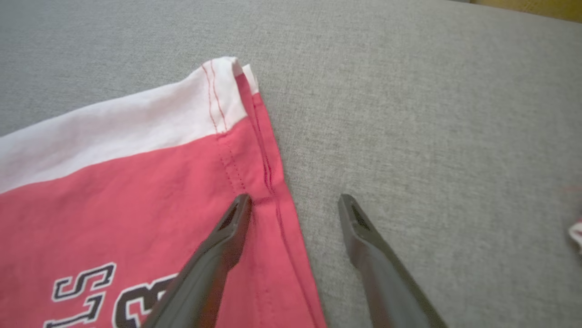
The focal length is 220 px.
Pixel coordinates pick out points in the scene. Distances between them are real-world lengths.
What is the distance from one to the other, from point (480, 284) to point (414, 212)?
0.127ft

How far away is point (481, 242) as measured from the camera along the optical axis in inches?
3.67

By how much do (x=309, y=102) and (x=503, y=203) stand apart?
102 millimetres

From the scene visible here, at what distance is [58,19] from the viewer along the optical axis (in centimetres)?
17.4

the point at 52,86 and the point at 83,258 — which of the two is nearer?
the point at 83,258

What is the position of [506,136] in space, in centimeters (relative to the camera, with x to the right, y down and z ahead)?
(10.8, -2.3, 10.8)

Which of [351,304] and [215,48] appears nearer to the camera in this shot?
[351,304]

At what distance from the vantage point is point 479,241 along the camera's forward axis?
94 millimetres

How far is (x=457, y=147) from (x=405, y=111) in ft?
0.100

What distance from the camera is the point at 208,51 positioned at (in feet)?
0.478

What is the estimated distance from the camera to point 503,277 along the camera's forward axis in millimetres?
89

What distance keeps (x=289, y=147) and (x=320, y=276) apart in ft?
0.205

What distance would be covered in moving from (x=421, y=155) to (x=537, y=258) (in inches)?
2.51

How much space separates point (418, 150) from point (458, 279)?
0.060 meters

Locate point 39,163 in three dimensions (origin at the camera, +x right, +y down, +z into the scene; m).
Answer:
(-0.138, -0.010, 0.116)

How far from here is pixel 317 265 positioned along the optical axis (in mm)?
97

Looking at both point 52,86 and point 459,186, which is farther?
point 52,86

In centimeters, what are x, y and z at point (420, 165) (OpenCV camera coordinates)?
(6.1, -0.8, 10.6)

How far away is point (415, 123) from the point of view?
114 millimetres

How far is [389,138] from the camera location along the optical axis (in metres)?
0.111

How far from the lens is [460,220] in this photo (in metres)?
0.098
